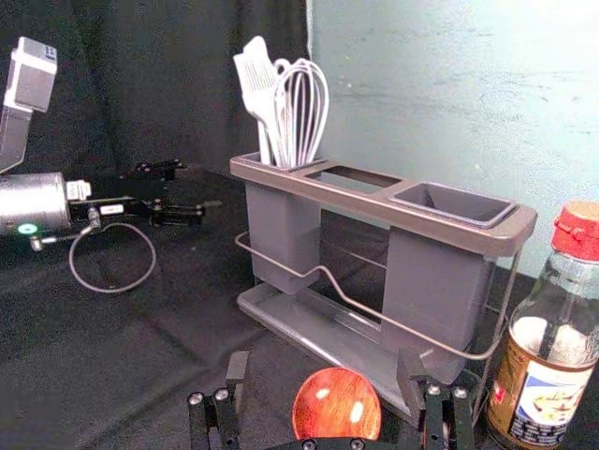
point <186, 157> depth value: 0.857 metres.
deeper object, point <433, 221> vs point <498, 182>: Point <498, 182>.
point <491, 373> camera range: 0.313 metres.
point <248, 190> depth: 0.333 metres.
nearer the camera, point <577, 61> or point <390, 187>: Point <390, 187>.
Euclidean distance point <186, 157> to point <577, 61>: 0.759 metres.
